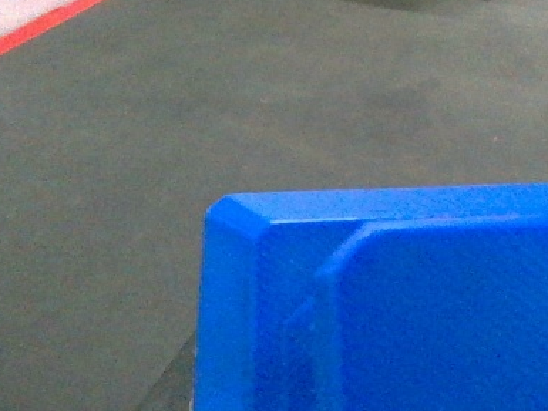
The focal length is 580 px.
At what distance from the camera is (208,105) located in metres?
0.710

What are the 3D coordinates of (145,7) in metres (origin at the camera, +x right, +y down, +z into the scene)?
(-0.212, -0.333, 0.978)

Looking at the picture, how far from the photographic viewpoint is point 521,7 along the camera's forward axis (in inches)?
42.94

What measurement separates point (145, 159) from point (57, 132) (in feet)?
0.372

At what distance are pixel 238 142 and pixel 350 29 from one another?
1.346 ft

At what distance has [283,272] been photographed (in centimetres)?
6.4

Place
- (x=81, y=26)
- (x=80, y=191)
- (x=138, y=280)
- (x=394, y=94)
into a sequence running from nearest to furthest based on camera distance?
(x=138, y=280), (x=80, y=191), (x=394, y=94), (x=81, y=26)

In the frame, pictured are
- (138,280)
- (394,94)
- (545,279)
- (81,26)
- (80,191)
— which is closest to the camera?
(545,279)

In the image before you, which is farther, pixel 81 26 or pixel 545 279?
pixel 81 26

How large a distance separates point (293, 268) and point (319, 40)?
876mm

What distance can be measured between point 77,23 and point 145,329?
0.641 meters

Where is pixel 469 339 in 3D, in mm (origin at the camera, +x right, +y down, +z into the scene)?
(20, 14, 59)

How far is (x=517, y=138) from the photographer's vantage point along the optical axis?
2.206 feet

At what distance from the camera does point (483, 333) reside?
0.194 feet

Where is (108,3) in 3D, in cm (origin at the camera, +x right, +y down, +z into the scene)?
(-27.5, -34.1, 98.8)

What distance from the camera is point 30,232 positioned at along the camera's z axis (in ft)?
1.690

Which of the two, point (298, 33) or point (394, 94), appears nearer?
point (394, 94)

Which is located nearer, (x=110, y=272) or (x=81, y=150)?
(x=110, y=272)

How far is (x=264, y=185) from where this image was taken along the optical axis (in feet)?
1.902

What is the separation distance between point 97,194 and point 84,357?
191mm

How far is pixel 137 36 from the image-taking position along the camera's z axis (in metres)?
0.880

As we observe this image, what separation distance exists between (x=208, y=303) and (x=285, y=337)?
1.0 cm

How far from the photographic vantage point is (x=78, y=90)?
28.90 inches
